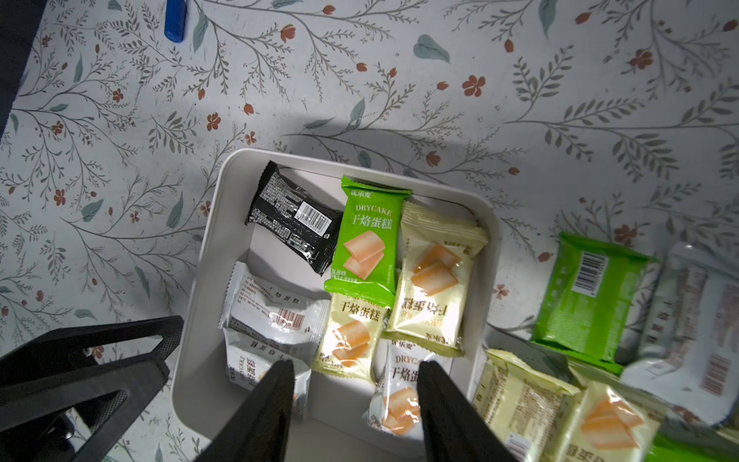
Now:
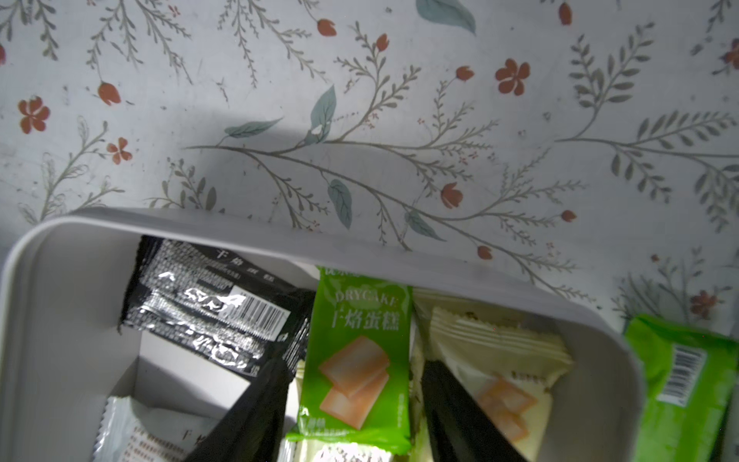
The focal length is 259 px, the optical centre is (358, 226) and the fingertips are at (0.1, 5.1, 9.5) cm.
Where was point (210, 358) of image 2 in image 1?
[287, 243]
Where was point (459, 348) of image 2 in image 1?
[419, 230]
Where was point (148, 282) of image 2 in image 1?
[263, 196]
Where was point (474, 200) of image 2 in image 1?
[448, 161]
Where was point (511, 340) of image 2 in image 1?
[450, 228]
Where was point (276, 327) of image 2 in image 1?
[323, 228]
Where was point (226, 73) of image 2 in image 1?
[306, 95]
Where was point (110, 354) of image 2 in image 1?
[240, 235]
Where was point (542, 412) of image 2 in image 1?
[466, 269]
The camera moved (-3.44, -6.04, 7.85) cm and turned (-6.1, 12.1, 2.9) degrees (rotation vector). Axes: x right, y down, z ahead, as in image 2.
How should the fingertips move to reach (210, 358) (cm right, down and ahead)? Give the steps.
Match in image 1: (287, 243)
Lens distortion: small
Corrected for the turn = (287, 243) rotated by (6.1, -12.1, -2.9) degrees = (224, 221)
Parallax in y = 221 - 358 = -137 px
Pixels from centre = 221 - 226 = -5 px
Depth = (focal length * move down - pixels from centre * move ahead) / parallax = (259 * (-6.04) - (-5) * 7.85) / (-137) = (-1564.36 - (-39.25)) / (-137) = -1525.11 / (-137) = 11.1 cm
Right of the camera ≈ -6.3 cm
Down from the camera ≈ 5.3 cm
From the fingertips = (right, down, depth) - fingertips = (-6.3, 5.3, 11.1) - (0.1, 5.1, 9.5) = (-6.4, 0.2, 1.6) cm
Between the fingers? no
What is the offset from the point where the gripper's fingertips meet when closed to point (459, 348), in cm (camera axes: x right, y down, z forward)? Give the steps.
Match in image 1: (419, 230)
Lens distortion: small
Corrected for the turn = (419, 230) rotated by (6.1, -12.1, -2.9) degrees = (363, 201)
Parallax in y = 201 - 348 = -147 px
Pixels from centre = 201 - 226 = -25 px
Depth = (focal length * move down - pixels from centre * move ahead) / parallax = (259 * (-6.04) - (-25) * 7.85) / (-147) = (-1564.36 - (-196.25)) / (-147) = -1368.11 / (-147) = 9.3 cm
Right of the camera ≈ 3.6 cm
Down from the camera ≈ 4.1 cm
From the fingertips = (right, down, depth) - fingertips = (3.6, 4.1, 9.3) - (0.1, 5.1, 9.5) = (3.5, -1.0, -0.2) cm
Between the fingers? maybe
